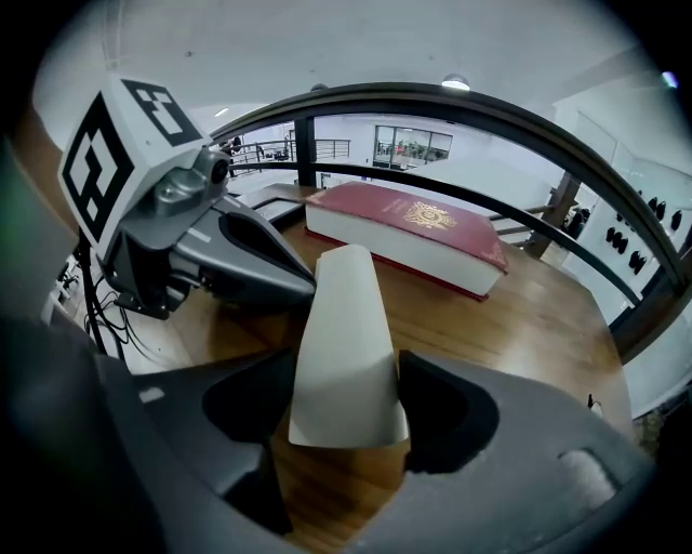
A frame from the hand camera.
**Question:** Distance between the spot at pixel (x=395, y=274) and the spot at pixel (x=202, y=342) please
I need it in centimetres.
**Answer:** 21.7cm

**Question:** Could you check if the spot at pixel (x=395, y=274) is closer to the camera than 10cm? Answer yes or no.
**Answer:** no

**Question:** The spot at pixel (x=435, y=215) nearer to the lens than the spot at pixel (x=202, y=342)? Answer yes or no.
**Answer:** no

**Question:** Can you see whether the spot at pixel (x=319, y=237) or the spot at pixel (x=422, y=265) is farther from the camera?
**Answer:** the spot at pixel (x=319, y=237)

